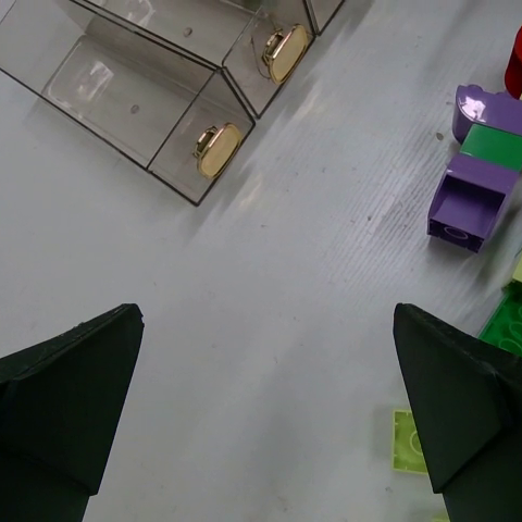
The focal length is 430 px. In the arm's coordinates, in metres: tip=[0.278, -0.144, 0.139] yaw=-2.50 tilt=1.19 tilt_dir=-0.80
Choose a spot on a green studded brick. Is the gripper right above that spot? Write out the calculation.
Green studded brick: at (493, 146)
Spot straight below the gripper: (337, 346)
Offset right in the picture ≈ 0.096 m
Offset up in the picture ≈ 0.094 m
Picture right, in the arm's axes = (cos(yaw), sin(yaw)) = (cos(-2.50), sin(-2.50)) = (-0.801, -0.598)
Picture up, in the arm's axes = (-sin(yaw), cos(yaw)) = (0.598, -0.801)
Move = offset right × picture right + offset up × picture up = 0.096 × (-0.801, -0.598) + 0.094 × (0.598, -0.801) = (-0.021, -0.133) m
Target = tip + move = (0.278, -0.144) + (-0.021, -0.133) = (0.257, -0.277) m
Length of the move = √((-0.021)² + (-0.133)²) = 0.135 m
Lined up (within 0.02 m)? 0.135 ≥ 0.02, so no
